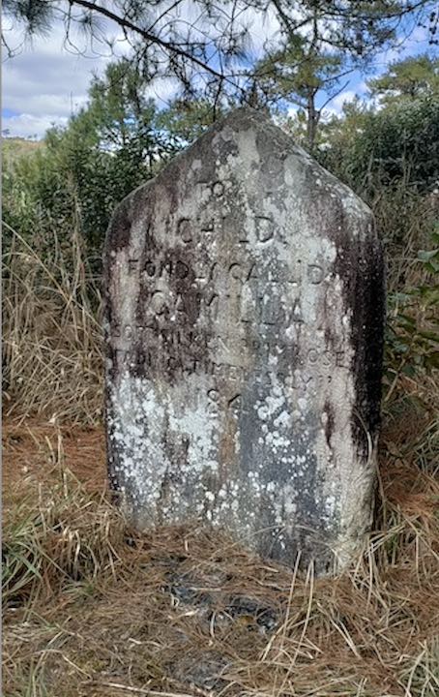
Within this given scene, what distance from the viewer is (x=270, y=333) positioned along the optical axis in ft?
7.16

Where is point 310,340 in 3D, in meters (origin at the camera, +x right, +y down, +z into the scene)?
(0.25, -0.02, 2.12)

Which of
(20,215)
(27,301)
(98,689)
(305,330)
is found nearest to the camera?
(98,689)

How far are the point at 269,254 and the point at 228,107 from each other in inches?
112

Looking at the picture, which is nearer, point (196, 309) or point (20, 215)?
point (196, 309)

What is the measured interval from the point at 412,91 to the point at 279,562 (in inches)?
531

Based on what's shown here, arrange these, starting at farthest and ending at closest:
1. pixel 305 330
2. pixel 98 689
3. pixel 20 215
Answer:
pixel 20 215, pixel 305 330, pixel 98 689

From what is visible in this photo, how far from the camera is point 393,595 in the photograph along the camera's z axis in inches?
79.2

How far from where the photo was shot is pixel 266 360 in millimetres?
2199

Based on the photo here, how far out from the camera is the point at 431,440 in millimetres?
2684

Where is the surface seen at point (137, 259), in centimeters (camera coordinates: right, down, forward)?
(-25, -27, 236)

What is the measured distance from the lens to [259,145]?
2150 mm

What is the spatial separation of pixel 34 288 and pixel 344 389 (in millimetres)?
2170

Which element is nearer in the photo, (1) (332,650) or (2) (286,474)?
(1) (332,650)

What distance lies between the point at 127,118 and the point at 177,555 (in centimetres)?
355

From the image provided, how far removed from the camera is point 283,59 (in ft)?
15.2

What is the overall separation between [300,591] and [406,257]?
85.8 inches

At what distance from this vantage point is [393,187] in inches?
207

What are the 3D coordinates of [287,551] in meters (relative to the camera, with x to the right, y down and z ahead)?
(0.20, 0.59, 2.24)

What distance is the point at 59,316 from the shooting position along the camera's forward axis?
380 cm

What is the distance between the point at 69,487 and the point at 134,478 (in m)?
0.23

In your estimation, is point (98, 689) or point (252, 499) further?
point (252, 499)

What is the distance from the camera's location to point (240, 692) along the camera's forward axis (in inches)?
67.1
